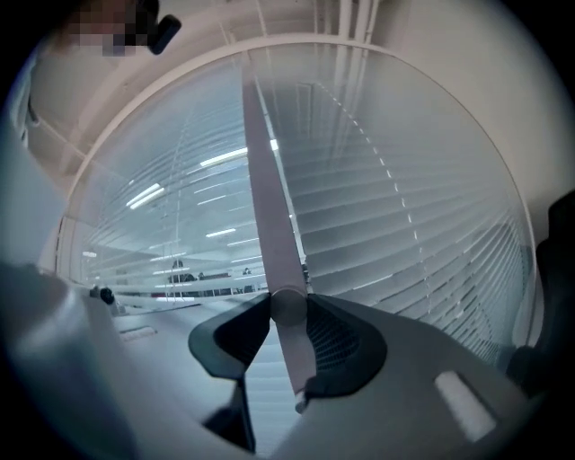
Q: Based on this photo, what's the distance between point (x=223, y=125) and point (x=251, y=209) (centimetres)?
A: 21.2
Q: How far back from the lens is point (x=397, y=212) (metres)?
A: 0.153
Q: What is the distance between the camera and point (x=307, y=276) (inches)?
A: 5.6
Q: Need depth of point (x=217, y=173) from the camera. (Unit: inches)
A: 7.6
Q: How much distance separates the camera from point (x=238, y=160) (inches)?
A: 7.7
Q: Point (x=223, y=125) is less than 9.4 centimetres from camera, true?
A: no
